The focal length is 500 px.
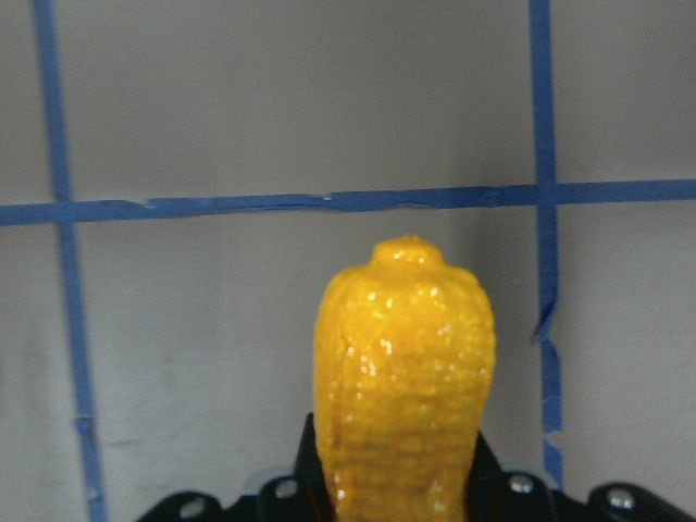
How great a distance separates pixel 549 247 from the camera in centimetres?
24.1

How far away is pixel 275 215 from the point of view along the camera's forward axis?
24.2 cm

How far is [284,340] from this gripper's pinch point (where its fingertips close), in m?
0.101

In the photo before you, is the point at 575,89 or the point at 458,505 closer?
the point at 458,505

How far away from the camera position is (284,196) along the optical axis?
0.241 m

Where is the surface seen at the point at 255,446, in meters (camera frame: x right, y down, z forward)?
(-0.050, 0.095, 0.253)

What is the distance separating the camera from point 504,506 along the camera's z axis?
114mm

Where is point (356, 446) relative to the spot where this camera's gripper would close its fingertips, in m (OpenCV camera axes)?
(-0.010, -0.015, -0.038)

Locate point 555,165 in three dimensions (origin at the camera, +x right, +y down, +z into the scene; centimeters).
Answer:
(9.5, -4.4, 23.9)

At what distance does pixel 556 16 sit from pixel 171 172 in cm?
19.6

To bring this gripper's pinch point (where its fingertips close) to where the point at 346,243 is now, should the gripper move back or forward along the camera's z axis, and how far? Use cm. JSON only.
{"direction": "forward", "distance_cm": 8.3}

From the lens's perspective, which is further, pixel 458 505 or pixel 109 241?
pixel 109 241

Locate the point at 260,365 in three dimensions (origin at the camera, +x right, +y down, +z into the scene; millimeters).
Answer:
(-47, 54, 249)

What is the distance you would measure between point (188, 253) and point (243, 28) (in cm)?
11.0

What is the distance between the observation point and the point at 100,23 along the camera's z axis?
0.236 meters

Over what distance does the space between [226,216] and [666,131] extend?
21.3 centimetres

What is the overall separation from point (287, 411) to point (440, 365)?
149 mm

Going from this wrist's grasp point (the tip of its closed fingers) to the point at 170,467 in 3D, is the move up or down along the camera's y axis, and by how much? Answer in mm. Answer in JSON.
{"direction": "down", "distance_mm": 46}

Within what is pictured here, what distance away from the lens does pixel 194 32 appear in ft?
0.775

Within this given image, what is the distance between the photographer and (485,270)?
0.242m

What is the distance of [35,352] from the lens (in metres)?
0.250

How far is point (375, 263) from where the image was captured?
0.142 m

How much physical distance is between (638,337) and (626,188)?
0.073m

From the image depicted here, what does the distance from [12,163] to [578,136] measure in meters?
0.272
